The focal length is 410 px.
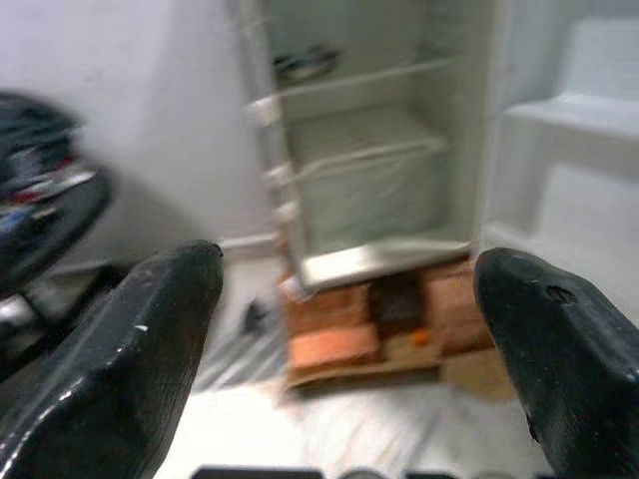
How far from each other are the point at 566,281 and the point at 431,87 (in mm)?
936

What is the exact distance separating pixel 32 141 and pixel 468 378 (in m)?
1.095

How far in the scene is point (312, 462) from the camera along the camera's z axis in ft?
2.669

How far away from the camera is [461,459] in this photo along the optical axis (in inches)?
30.95

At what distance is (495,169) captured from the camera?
0.661m

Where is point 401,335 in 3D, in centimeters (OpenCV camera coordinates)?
(20.4, 24.8, 101.9)

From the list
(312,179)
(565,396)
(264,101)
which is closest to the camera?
(565,396)

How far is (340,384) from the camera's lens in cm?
94.3

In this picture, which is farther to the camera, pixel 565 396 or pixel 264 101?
pixel 264 101

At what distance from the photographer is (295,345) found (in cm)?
96.9

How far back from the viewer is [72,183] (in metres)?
0.928

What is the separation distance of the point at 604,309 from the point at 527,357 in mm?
16

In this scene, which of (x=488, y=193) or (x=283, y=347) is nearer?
(x=488, y=193)

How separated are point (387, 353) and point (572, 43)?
2.380ft

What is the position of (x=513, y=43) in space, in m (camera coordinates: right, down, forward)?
(0.267, -0.270, 0.551)

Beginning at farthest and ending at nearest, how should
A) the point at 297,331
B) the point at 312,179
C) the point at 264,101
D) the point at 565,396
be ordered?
the point at 297,331 → the point at 312,179 → the point at 264,101 → the point at 565,396

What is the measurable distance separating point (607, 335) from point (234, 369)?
1.044 metres

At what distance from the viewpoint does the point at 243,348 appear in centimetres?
107.0

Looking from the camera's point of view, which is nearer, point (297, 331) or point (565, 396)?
point (565, 396)

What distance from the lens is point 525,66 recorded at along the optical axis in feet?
1.871

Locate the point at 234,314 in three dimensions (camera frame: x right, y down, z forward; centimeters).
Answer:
(-25.4, 22.4, 117.1)

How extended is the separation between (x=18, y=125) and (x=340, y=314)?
85.0cm

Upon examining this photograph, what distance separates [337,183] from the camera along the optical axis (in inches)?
34.39
